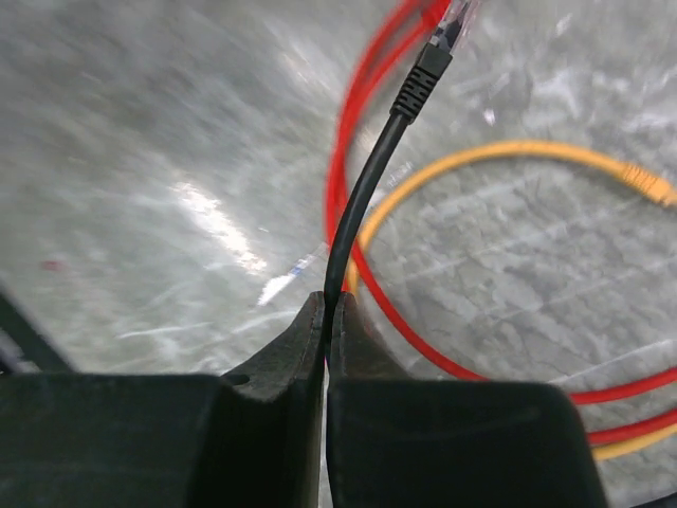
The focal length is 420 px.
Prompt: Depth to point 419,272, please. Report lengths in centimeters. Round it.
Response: 22cm from the camera.

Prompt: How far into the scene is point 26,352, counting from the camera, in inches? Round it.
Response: Looks like 9in.

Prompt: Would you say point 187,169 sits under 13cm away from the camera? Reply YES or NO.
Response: NO

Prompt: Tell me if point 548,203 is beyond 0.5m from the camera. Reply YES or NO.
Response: NO

